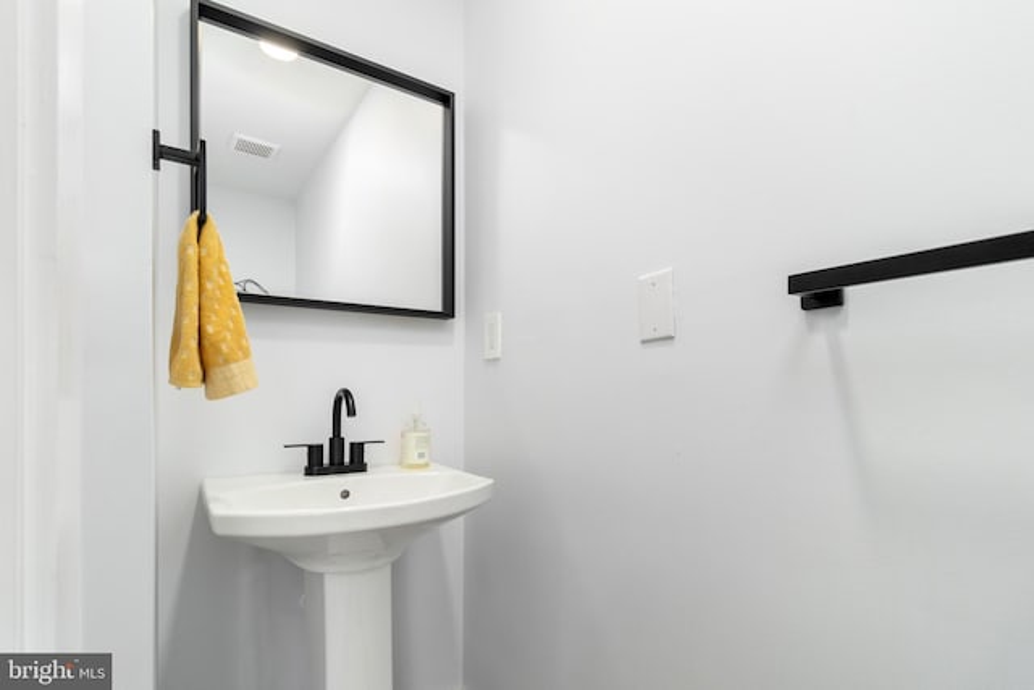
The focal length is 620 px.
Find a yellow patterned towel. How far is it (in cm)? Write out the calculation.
Pixel: (209, 320)
Edges: (196, 212), (217, 398)
Span in pixels = sqrt((217 - 196)**2 + (398 - 212)**2) = 187 px
Real span ~ 30.7 cm
Depth = focal length * real span / span in pixels = 620 * 30.7 / 187 = 101.8 cm
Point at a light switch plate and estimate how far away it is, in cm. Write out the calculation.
Pixel: (656, 306)
Edges: (656, 340), (659, 270)
Span in pixels = sqrt((659 - 656)**2 + (340 - 270)**2) = 70 px
Real span ~ 12.4 cm
Depth = focal length * real span / span in pixels = 620 * 12.4 / 70 = 109.8 cm
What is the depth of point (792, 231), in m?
0.927
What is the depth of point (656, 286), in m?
1.119
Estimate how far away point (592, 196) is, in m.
1.262
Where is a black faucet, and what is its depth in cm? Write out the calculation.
Pixel: (336, 443)
Edges: (327, 474), (351, 391)
Span in pixels = sqrt((351 - 327)**2 + (474 - 391)**2) = 86 px
Real span ~ 18.7 cm
Depth = focal length * real span / span in pixels = 620 * 18.7 / 86 = 134.8 cm
